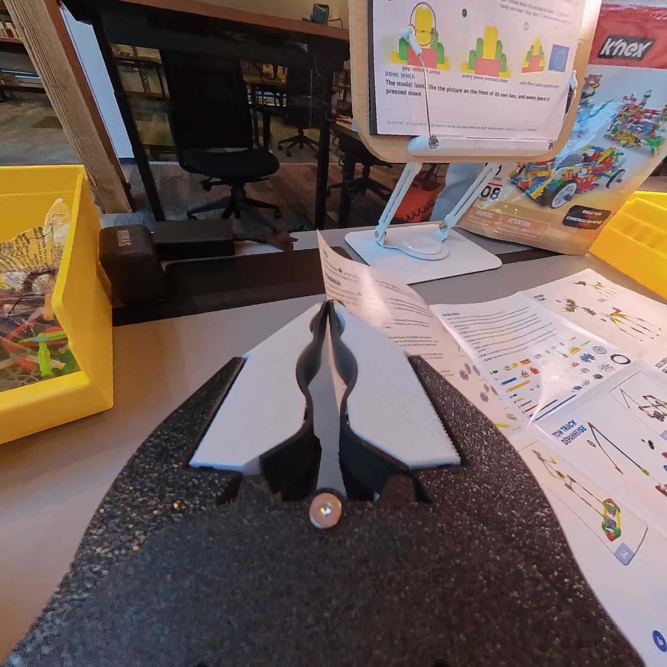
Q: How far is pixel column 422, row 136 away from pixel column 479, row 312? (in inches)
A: It's about 8.3 inches.
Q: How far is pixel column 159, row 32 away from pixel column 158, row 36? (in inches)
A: It's about 0.5 inches.
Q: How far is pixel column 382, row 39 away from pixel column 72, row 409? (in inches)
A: It's about 15.4 inches.
